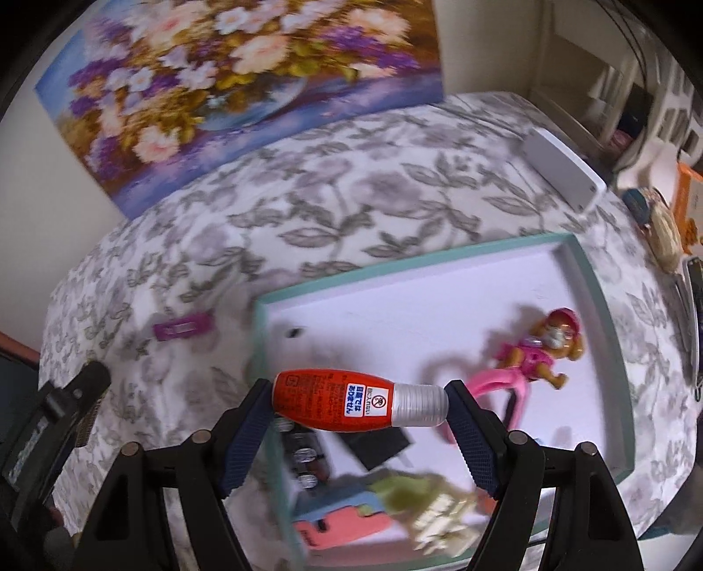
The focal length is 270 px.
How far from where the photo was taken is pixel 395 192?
261 mm

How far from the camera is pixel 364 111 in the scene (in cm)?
31.9

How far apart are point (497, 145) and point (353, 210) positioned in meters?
0.217

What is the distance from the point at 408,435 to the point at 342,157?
0.305 m

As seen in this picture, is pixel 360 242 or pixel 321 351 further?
pixel 360 242

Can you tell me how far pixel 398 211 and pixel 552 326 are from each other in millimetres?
175

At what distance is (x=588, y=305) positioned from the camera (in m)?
0.180

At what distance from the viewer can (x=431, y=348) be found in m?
0.201

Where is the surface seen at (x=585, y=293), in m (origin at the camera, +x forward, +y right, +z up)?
(0.181, 0.210, 0.015)

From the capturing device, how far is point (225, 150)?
1.060 feet

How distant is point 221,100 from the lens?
0.253 m

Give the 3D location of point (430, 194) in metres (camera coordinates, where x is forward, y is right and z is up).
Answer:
(0.254, 0.076, 0.118)

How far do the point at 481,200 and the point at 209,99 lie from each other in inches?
14.75

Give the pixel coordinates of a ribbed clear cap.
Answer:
[420,406]

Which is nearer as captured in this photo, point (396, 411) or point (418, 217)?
point (396, 411)

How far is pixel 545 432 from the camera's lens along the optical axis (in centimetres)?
16.1

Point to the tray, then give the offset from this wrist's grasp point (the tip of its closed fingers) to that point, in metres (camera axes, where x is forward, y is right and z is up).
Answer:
[580, 268], offset (0.054, 0.205, 0.074)

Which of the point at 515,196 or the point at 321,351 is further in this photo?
the point at 515,196

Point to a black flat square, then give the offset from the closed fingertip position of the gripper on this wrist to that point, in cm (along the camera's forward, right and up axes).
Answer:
(380, 444), offset (3.0, 1.5, -5.1)

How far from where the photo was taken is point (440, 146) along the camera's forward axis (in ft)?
0.911
